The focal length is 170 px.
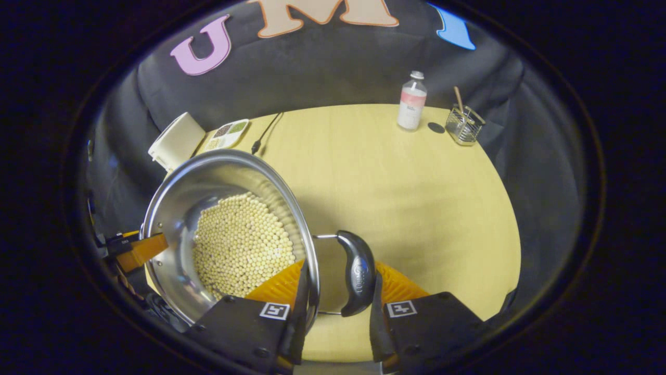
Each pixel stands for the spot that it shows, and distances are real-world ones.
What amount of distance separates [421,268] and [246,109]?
0.704 metres

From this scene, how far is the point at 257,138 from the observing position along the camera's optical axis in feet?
1.476

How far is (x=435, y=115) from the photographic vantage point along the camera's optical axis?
45.4cm

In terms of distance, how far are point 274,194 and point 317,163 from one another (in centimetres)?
22.7

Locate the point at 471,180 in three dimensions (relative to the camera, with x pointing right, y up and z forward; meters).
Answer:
(0.335, 0.031, 0.304)

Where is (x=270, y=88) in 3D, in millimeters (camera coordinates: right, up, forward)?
(-202, 378, 414)

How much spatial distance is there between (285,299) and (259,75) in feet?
1.920

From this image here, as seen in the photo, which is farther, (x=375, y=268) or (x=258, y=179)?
(x=258, y=179)

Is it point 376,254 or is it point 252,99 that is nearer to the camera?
point 376,254

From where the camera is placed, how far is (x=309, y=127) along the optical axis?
452mm

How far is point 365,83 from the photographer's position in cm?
42.4

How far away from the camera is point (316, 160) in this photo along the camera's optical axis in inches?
14.90

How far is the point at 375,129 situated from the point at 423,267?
1.292 ft

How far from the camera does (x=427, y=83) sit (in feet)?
1.267

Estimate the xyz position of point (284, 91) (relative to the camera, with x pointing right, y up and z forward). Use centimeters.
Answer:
(-15.9, 37.0, 44.0)

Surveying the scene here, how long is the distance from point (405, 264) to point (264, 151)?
0.441 m

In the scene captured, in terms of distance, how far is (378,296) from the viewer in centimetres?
7.6

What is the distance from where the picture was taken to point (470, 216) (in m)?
0.260

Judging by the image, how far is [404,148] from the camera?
0.377m

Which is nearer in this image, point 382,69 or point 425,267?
point 425,267

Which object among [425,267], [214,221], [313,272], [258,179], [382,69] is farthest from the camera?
[382,69]

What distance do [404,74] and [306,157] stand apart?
43.8cm

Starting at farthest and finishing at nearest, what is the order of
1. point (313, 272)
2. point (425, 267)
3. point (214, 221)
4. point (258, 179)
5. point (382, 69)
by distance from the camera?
point (382, 69), point (425, 267), point (214, 221), point (258, 179), point (313, 272)
